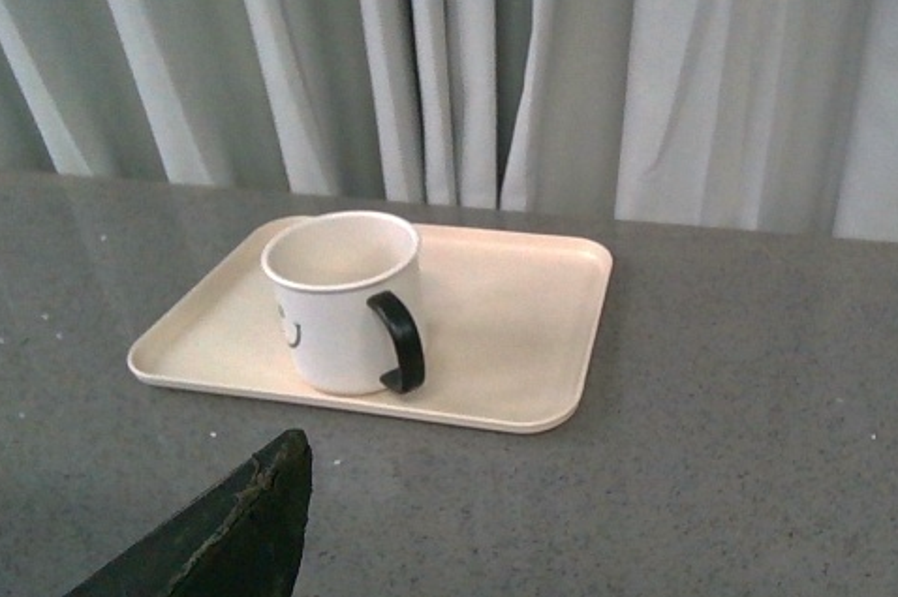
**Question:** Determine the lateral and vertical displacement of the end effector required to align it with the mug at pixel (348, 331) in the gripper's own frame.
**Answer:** 13.4 centimetres to the left, 17.4 centimetres down.

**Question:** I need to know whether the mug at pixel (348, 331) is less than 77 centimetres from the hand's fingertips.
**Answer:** Yes.

